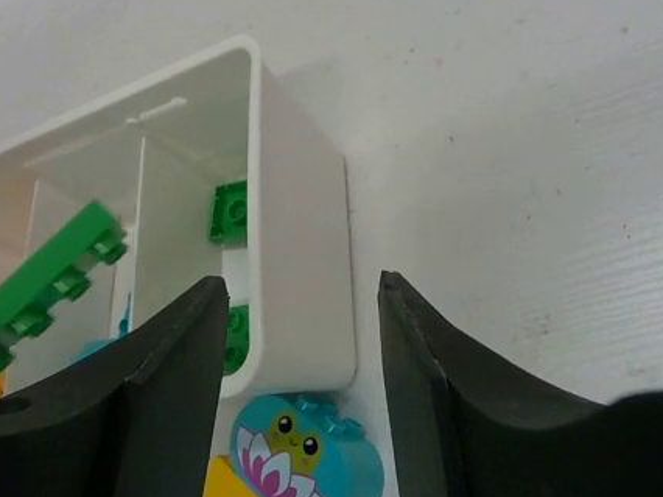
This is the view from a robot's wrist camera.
* **camera-to-pixel <83, 371> distance:** 9 centimetres.
* **camera-to-pixel <80, 53> distance:** 49 centimetres.
* **camera-to-pixel <336, 292> distance:** 28 centimetres.
